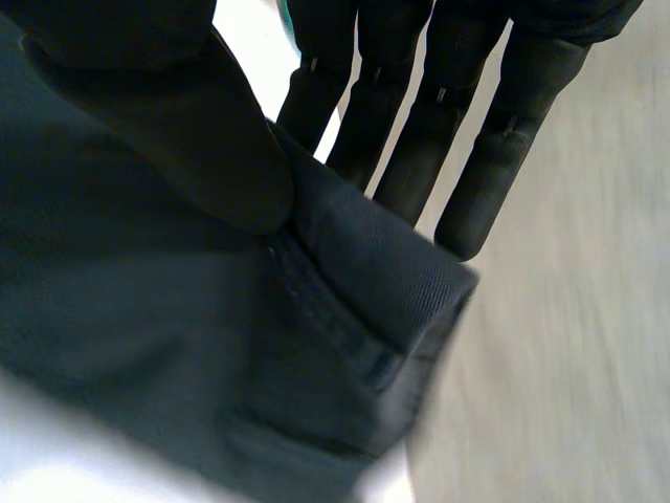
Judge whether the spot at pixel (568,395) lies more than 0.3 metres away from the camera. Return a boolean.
true
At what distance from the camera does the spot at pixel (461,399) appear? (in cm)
60.5 centimetres
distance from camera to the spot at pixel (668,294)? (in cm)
51.0 centimetres
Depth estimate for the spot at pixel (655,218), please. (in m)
0.520 metres
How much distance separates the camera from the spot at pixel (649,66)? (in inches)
21.0 inches
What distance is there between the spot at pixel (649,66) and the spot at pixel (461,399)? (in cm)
51.6 centimetres
